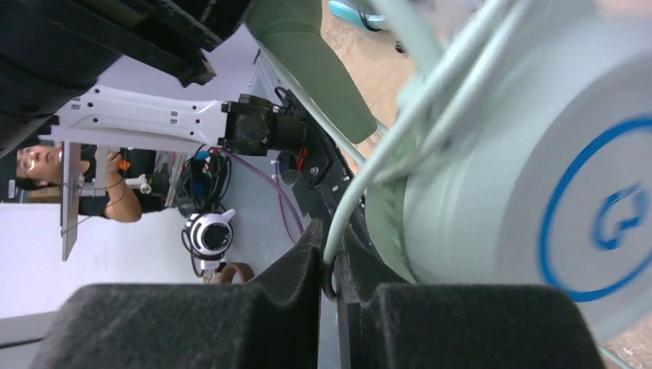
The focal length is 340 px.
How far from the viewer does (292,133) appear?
1.780ft

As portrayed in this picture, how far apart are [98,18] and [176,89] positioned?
0.71 metres

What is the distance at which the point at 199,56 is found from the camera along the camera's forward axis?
160 mm

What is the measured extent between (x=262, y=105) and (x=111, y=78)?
39.0 cm

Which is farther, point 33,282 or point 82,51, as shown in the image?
point 33,282

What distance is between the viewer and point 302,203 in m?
0.57

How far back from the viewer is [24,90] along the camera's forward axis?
0.13m

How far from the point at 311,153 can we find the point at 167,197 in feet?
4.36

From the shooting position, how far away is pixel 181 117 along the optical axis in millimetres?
439

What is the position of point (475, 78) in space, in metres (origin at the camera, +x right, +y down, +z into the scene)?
(0.038, -0.030, 0.088)

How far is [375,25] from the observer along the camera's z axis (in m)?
0.40

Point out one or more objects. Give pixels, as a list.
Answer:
- earcup [538, 154]
- thin cable [352, 201]

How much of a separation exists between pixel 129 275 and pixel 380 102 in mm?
2318

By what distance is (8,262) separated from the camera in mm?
1851

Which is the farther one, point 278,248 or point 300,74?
point 278,248

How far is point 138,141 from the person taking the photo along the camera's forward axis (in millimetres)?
441

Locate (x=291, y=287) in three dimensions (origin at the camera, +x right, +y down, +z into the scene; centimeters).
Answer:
(-0.9, 2.2, 7.5)

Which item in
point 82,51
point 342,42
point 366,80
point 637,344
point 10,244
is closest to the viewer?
point 82,51
